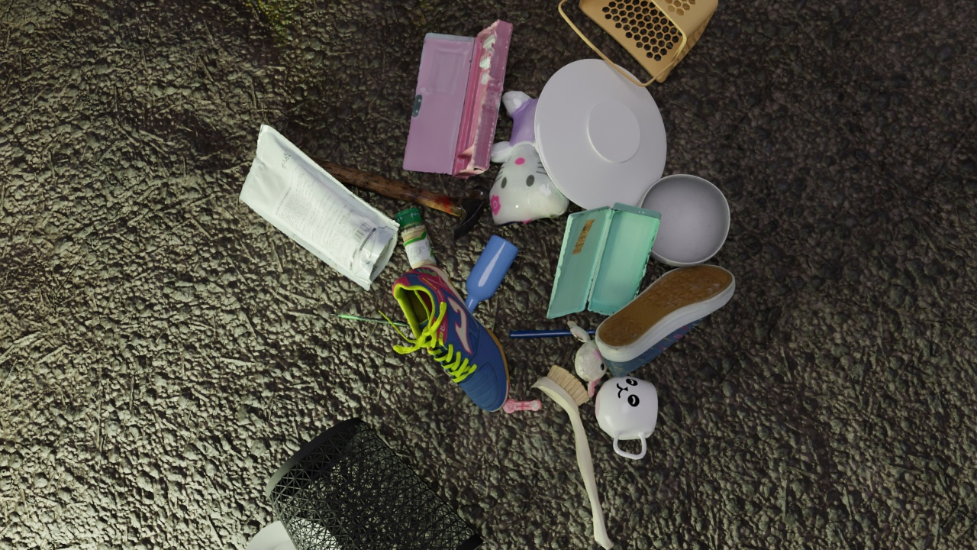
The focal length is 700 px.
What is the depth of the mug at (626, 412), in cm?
97.8
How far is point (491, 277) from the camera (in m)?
1.030
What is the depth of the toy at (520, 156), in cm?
104.7
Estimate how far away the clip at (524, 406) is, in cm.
104.6
